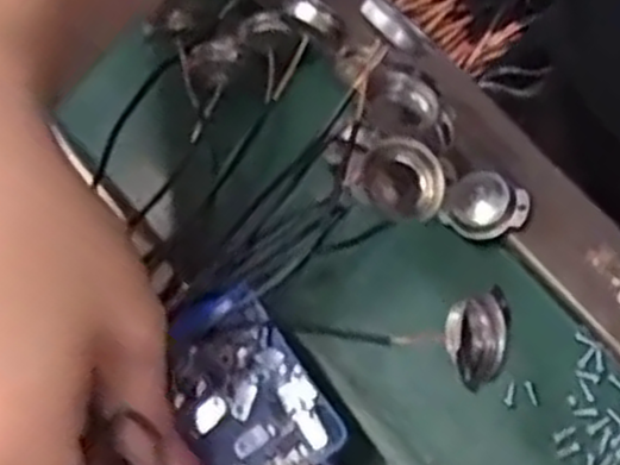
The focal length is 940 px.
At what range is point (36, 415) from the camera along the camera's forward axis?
0.27 metres

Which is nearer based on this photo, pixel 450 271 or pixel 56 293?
pixel 56 293

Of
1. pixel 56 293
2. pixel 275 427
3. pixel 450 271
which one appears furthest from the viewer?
pixel 450 271

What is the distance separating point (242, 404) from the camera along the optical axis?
13.41 inches

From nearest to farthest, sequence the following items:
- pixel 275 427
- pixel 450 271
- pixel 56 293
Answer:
pixel 56 293, pixel 275 427, pixel 450 271

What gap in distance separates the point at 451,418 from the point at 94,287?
0.14 metres

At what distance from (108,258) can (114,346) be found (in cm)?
2.5

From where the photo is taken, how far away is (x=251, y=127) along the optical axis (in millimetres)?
401

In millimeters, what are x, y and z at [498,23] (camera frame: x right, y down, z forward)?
(191, -212, 962)

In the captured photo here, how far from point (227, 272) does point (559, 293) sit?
0.12 meters

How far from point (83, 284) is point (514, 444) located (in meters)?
0.16

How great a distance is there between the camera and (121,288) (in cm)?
28.4

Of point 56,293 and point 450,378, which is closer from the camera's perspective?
point 56,293

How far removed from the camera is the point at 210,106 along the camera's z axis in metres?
0.39

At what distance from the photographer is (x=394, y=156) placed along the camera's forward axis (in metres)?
0.30

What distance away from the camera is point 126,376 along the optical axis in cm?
28.9

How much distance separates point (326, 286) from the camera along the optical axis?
377 millimetres

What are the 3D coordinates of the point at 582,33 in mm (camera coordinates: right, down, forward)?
(111, -82, 381)

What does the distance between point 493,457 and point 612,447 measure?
0.145ft

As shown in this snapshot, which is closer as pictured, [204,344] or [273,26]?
[204,344]

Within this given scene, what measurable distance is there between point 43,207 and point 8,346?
3.8 centimetres

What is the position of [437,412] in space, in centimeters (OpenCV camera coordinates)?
(4.7, 6.7, 34.8)

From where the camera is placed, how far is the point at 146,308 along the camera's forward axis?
0.29 meters
